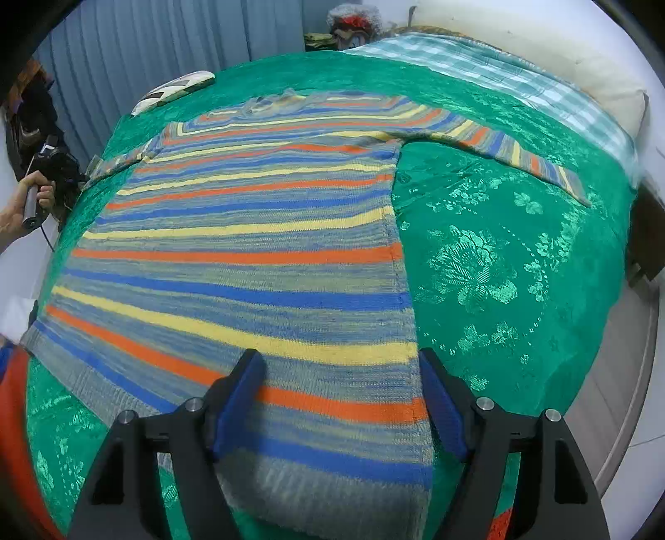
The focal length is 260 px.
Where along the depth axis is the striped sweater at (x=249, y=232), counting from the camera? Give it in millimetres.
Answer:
170
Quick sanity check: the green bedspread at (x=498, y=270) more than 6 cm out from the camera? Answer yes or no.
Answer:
yes
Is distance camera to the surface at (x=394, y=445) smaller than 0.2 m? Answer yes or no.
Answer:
yes
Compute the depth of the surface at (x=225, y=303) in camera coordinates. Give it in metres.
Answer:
0.138
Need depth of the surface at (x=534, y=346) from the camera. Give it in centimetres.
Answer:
11.0
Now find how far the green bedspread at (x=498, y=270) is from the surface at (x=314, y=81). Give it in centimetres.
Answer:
62.4
